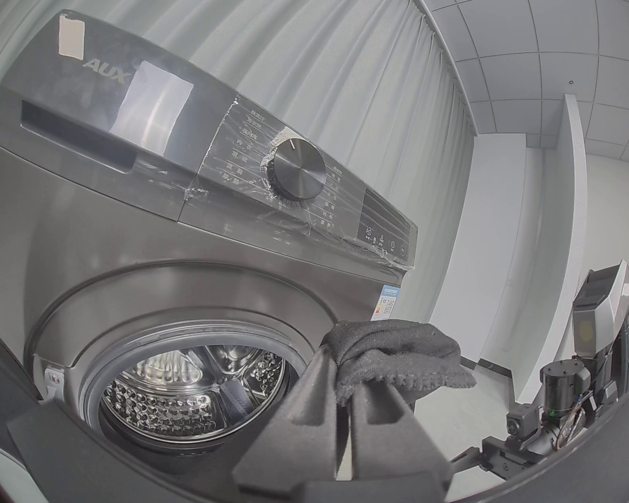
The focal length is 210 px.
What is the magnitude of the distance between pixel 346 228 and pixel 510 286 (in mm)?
2588

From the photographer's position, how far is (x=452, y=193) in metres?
1.808

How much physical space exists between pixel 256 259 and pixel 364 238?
14.4cm

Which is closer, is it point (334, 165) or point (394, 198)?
point (334, 165)

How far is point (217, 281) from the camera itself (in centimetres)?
19.2

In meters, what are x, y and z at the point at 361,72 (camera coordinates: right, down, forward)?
(0.223, -0.921, 0.832)

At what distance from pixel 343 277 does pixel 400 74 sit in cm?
146.3

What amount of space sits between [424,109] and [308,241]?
65.44 inches

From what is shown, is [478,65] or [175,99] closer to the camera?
[175,99]

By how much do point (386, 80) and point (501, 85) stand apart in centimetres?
172.9

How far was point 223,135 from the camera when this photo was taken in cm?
15.0

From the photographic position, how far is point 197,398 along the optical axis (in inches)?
18.69

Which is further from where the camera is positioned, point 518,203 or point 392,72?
point 518,203

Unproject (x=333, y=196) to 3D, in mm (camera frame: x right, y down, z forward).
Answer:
(21, -63, 233)

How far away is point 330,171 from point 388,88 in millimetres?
1202

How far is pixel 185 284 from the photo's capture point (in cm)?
17.6

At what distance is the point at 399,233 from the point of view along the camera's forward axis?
335mm

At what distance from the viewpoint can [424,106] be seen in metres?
1.216

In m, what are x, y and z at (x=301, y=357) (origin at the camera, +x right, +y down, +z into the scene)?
(-0.020, 0.149, 0.279)

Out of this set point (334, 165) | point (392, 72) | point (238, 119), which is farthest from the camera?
point (392, 72)

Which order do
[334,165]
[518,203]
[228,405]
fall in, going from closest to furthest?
[334,165] < [228,405] < [518,203]

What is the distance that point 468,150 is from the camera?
1994 mm

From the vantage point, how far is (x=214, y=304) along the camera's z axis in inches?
7.76
